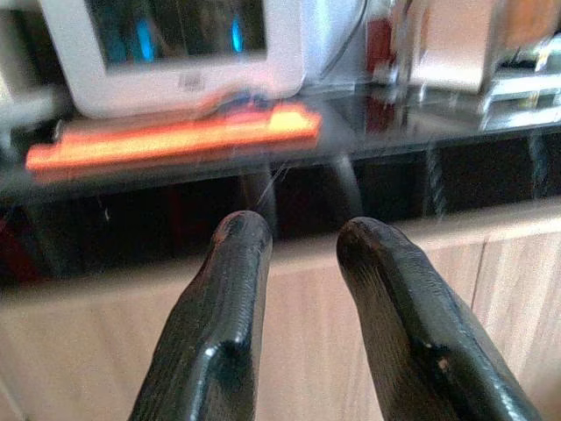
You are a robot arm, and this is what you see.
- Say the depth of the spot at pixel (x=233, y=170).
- 280 mm
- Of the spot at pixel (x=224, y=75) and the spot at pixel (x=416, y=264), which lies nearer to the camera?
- The spot at pixel (x=416, y=264)
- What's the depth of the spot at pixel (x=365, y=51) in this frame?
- 784 mm
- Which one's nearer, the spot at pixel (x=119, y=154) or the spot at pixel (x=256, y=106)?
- The spot at pixel (x=119, y=154)
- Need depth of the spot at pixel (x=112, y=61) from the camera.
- 423 mm
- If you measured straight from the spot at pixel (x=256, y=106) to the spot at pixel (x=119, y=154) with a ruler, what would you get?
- 156 mm
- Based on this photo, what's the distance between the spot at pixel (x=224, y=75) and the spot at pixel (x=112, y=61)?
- 132 mm
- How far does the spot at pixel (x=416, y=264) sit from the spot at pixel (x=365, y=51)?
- 812 mm
